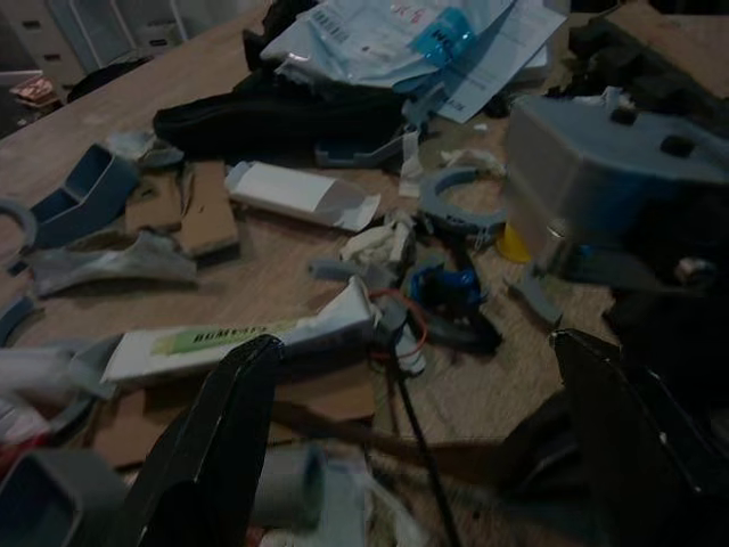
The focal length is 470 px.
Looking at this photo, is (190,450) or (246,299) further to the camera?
(246,299)

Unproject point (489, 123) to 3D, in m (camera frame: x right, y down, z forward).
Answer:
(0.098, -0.121, 0.383)

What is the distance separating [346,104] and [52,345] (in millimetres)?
244

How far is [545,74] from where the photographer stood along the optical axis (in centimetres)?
40.8

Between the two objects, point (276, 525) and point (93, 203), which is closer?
point (276, 525)

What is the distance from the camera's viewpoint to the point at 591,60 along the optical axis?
412 mm

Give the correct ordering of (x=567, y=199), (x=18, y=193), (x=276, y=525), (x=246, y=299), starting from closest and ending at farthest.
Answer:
1. (x=567, y=199)
2. (x=276, y=525)
3. (x=246, y=299)
4. (x=18, y=193)

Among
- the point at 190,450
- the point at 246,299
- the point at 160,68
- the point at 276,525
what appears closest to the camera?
the point at 190,450

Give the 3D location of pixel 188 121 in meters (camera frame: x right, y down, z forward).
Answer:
(-0.146, -0.121, 0.376)

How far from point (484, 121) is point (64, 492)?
36.4cm

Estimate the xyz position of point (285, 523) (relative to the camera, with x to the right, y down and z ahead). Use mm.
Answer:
(-32, 95, 175)

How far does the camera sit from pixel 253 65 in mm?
454

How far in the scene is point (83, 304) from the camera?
302 millimetres

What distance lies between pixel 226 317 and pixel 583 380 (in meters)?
0.223

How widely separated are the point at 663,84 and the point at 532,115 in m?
0.311

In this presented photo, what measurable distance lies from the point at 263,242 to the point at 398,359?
13.7 centimetres

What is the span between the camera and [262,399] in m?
0.092

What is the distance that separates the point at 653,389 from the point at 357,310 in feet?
0.500

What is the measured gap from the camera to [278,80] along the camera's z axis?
15.96 inches

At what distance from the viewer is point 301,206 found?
29.9cm

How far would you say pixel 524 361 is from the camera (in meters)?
0.224

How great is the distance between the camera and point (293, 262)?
30.0cm
